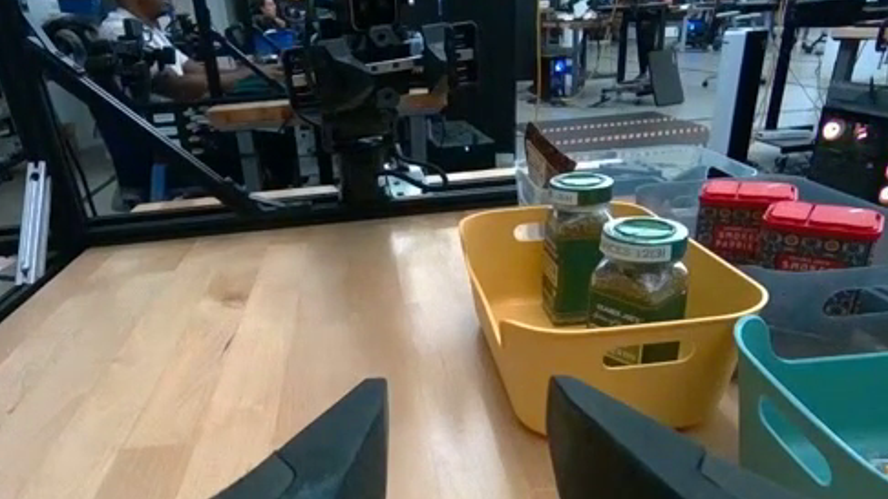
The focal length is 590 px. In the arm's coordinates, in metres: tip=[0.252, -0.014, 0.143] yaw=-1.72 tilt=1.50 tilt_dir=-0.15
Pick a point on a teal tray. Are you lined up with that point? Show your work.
Teal tray: pixel (850, 408)
Spot straight below the gripper: below the image
Error right in the image ≈ 0.221 m
Error up in the image ≈ 0.171 m
Image right, in the arm's axes = (cos(yaw), sin(yaw)) = (cos(-1.72), sin(-1.72)) = (-0.149, -0.989)
Image up, in the arm's axes = (-sin(yaw), cos(yaw)) = (0.989, -0.149)
Move = error right × image right + error up × image up = 0.221 × (-0.149, -0.989) + 0.171 × (0.989, -0.149) = (0.136, -0.244) m
New position = tip + move = (0.252, -0.014) + (0.136, -0.244) = (0.388, -0.258) m
Distance to move = √(0.136² + (-0.244)²) = 0.279 m
Lined up (within 0.02 m)? 0.279 ≥ 0.02, so no
